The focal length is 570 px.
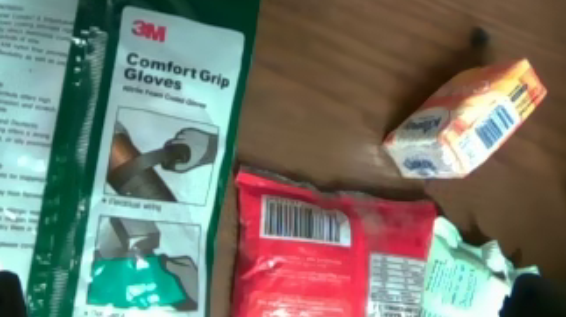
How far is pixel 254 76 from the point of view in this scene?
29.2 cm

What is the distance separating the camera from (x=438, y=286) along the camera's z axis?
30.5 cm

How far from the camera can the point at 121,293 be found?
0.251 meters

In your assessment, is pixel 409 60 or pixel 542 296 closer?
pixel 542 296

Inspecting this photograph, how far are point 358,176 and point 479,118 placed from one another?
71 mm

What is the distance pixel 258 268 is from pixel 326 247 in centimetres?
3.3

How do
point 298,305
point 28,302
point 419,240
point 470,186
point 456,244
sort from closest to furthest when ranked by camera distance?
point 28,302 < point 298,305 < point 419,240 < point 456,244 < point 470,186

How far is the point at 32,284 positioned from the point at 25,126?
0.218 ft

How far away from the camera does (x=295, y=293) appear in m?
0.268

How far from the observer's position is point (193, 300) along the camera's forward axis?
264 millimetres

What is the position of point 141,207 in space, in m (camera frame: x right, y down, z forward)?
(-0.063, 0.021, 0.253)

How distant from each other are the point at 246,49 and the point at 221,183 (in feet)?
0.218

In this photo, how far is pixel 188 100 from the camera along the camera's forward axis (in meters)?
0.263

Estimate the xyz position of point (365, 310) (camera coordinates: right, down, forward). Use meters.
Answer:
(0.038, 0.070, 0.275)

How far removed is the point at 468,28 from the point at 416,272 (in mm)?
155

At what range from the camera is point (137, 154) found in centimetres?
25.2

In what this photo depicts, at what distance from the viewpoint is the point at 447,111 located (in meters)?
0.291

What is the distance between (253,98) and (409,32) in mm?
106

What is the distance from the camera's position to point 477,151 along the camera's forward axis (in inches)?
11.09

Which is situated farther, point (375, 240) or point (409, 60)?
point (409, 60)

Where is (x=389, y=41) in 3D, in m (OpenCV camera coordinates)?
(0.061, -0.068, 0.325)

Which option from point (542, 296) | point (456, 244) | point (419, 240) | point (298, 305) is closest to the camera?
point (542, 296)
